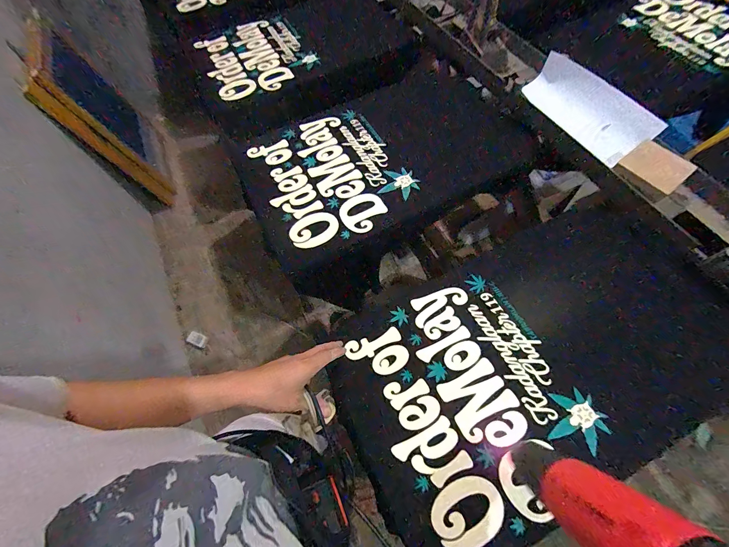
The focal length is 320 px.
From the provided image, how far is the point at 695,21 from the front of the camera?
0.966m

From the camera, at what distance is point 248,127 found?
3.460ft

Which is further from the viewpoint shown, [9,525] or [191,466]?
[191,466]

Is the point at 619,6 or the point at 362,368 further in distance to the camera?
the point at 619,6

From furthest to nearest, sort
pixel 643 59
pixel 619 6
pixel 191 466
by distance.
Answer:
pixel 619 6
pixel 643 59
pixel 191 466

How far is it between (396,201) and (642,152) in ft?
1.687

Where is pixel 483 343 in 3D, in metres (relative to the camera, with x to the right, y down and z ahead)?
(0.207, 0.122, 0.558)

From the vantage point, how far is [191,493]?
27.4 cm

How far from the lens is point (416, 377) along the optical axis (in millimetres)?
540

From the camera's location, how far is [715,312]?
539 millimetres

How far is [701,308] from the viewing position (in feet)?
1.813

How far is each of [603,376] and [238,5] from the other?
5.418 ft

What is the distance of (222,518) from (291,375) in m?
0.163

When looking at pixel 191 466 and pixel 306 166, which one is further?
pixel 306 166

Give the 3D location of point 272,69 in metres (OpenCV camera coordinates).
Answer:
(-0.278, -0.616, 0.965)

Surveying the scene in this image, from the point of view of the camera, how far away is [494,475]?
1.547 ft

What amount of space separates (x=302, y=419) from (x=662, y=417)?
0.552 metres

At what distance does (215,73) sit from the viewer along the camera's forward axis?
971 mm

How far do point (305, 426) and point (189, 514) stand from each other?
0.225 m

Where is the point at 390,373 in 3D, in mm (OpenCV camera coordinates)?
(45, 171, 546)

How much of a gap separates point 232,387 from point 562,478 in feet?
1.275

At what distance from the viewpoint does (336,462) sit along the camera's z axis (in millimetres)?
466

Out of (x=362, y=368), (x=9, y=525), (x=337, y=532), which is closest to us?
(x=9, y=525)
